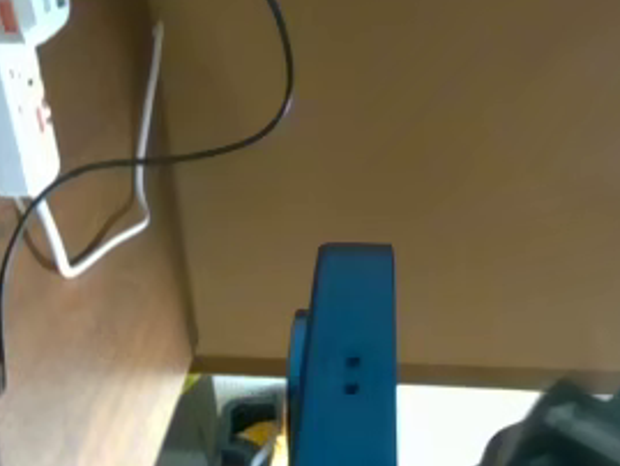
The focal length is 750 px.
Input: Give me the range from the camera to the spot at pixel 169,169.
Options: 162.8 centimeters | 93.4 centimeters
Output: 93.4 centimeters
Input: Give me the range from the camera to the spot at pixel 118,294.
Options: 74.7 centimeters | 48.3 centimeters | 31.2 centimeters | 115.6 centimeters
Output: 74.7 centimeters
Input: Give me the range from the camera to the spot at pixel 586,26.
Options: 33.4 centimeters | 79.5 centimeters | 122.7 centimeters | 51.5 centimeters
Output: 79.5 centimeters
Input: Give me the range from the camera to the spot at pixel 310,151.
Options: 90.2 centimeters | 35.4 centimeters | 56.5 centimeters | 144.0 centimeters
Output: 90.2 centimeters
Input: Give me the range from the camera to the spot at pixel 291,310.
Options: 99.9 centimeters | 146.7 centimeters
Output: 99.9 centimeters
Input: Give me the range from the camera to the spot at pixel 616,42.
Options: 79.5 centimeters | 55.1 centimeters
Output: 79.5 centimeters
